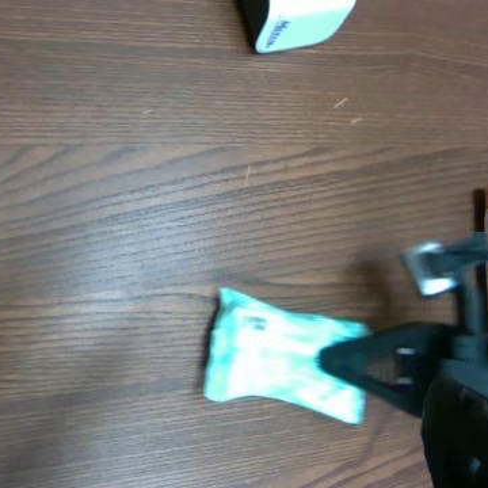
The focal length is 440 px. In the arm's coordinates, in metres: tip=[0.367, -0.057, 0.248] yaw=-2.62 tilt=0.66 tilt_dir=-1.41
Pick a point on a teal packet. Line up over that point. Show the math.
Teal packet: pixel (269, 340)
Going straight down, the gripper lands at: (94, 338)
Error right in the picture: about 0.136 m
Error up in the picture: about 0.000 m
Picture right, in the arm's axes = (cos(yaw), sin(yaw)) = (cos(-2.62), sin(-2.62)) = (-0.867, -0.498)
Picture up, in the arm's axes = (-sin(yaw), cos(yaw)) = (0.498, -0.867)
Move = error right * picture right + error up * picture up = 0.136 * (-0.867, -0.498) + 0.000 * (0.498, -0.867) = (-0.118, -0.068) m
Goal = tip + move = (0.367, -0.057) + (-0.118, -0.068) = (0.249, -0.125) m
Distance to move = sqrt((-0.118)^2 + (-0.068)^2) = 0.136 m
Lined up already (within 0.02 m)? 0.136 >= 0.02, so no
